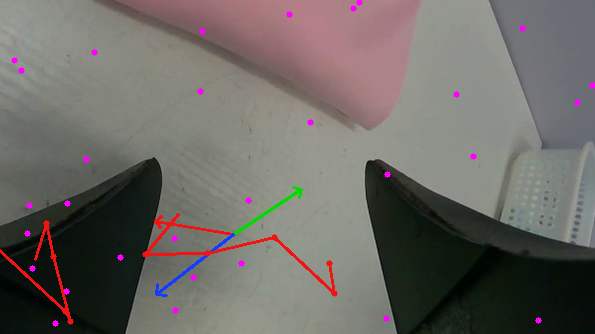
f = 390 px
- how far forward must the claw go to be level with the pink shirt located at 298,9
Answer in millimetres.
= 95
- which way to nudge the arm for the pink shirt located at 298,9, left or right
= right
